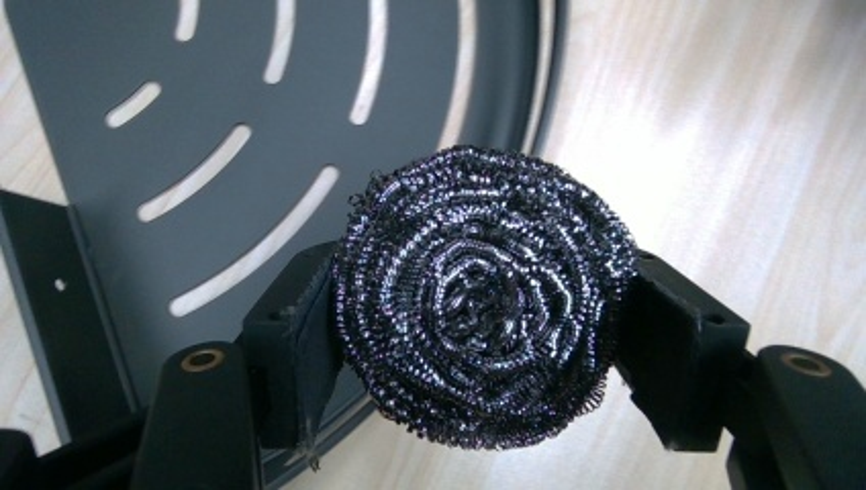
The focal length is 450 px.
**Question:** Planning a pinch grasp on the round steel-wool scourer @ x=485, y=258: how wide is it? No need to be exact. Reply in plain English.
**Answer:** The width of the round steel-wool scourer @ x=485, y=258 is 0.05 metres.

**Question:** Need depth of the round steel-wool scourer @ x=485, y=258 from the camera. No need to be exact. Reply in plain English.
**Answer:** The z-distance from the camera to the round steel-wool scourer @ x=485, y=258 is 0.08 metres.

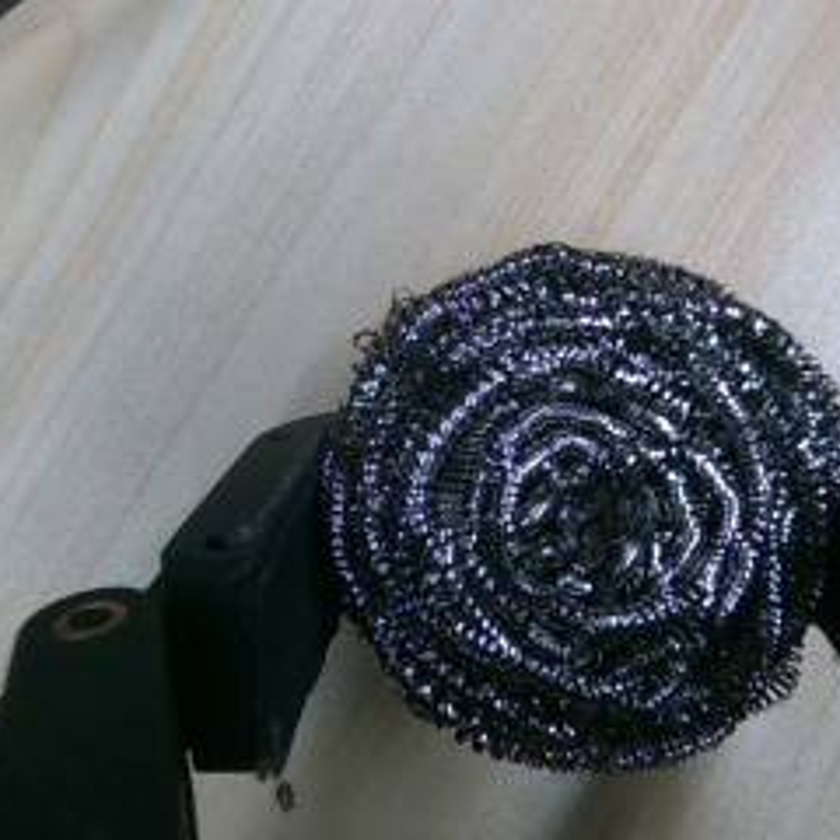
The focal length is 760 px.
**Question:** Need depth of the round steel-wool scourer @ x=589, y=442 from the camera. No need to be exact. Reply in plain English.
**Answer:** The z-distance from the camera to the round steel-wool scourer @ x=589, y=442 is 0.08 metres.

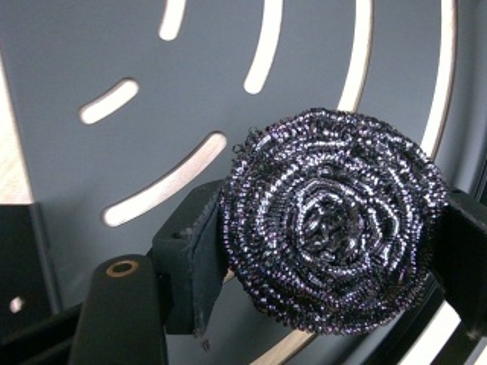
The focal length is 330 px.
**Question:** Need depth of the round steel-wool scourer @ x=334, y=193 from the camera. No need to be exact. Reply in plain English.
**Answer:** The z-distance from the camera to the round steel-wool scourer @ x=334, y=193 is 0.08 metres.

